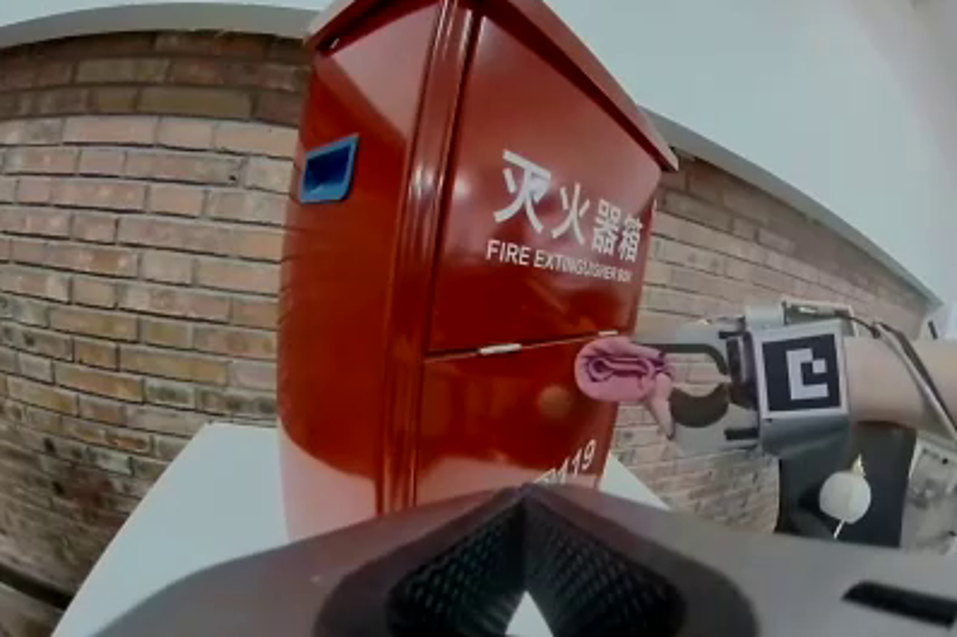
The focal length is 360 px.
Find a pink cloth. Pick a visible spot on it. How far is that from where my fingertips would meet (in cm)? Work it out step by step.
Where the fingertips would meet: at (541, 474), depth ≈ 11.0 cm
Pink cloth: at (614, 371), depth ≈ 29.6 cm
Ahead = object depth - fingertip depth = 29.6 - 11.0 = 18.6 cm
Right of the fingertips ≈ 7.4 cm
Down from the fingertips ≈ 0.1 cm
Total distance = √(ahead² + right² + down²) = √(18.6² + 7.4² + 0.1²) = 20.0 cm
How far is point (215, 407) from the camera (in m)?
0.55
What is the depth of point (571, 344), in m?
0.31
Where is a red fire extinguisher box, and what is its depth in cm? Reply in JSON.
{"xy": [477, 174], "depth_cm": 18.8}
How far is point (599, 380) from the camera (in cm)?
30.3
